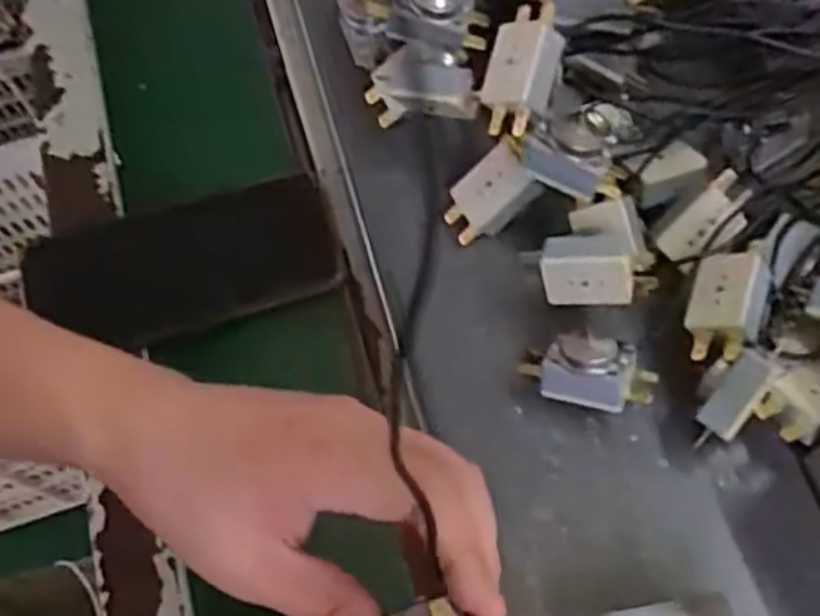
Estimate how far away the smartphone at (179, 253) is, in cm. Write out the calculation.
Edges: (26, 306), (330, 225)
Real size across the line of sight ≈ 16.9 cm
Size in pixels = √((330 - 26)² + (306 - 225)²) = 315 px
Focal length ≈ 840 px
Depth = focal length · real size / size in pixels = 840 · 16.9 / 315 = 45.1 cm
